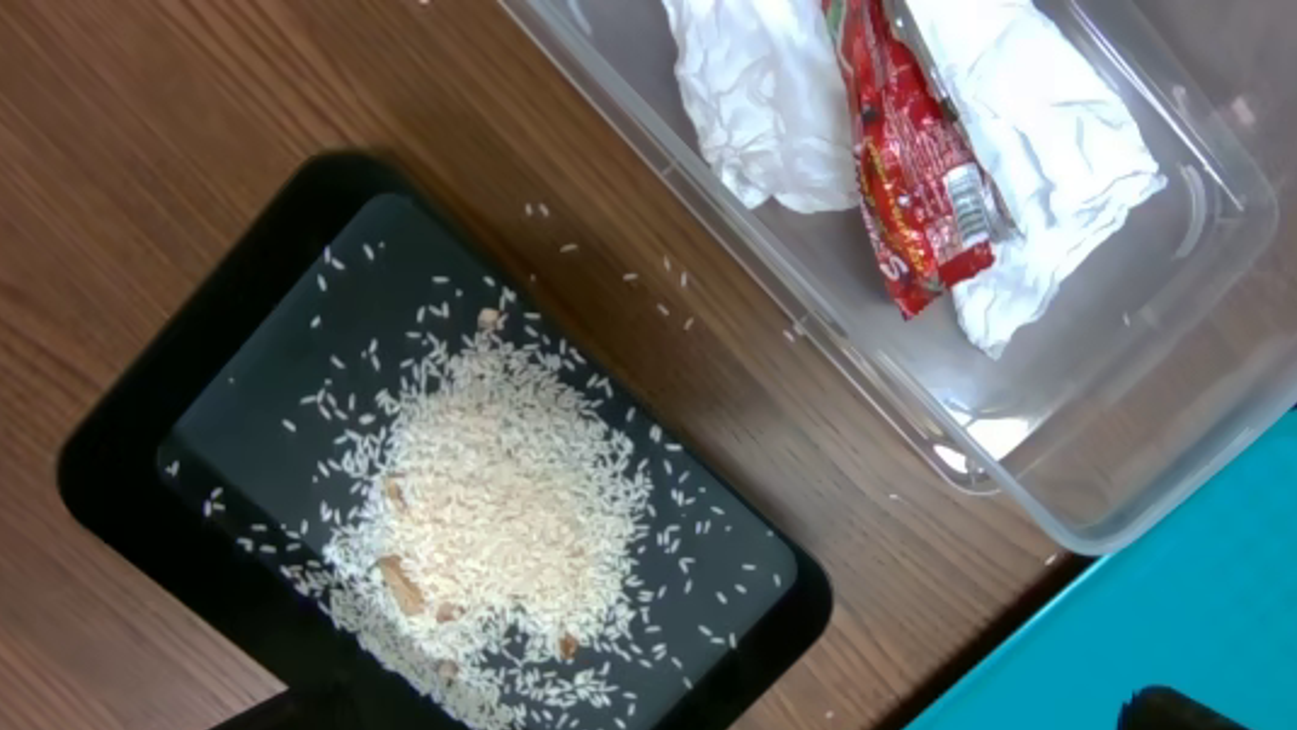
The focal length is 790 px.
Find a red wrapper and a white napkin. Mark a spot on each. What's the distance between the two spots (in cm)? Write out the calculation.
Red wrapper: at (912, 168), depth ≈ 31.1 cm
White napkin: at (1033, 146), depth ≈ 31.6 cm
Difference in the image plane ≈ 5.1 cm
Depth difference = 31.6 - 31.1 = 0.5 cm
Straight-line distance = √(difference in the image plane² + depth difference²) = √(5.1² + 0.5²) = 5.1 cm
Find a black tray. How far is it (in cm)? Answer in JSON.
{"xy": [136, 449], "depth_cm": 33.1}
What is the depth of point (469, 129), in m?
0.33
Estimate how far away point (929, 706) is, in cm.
37.9
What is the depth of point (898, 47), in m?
0.29
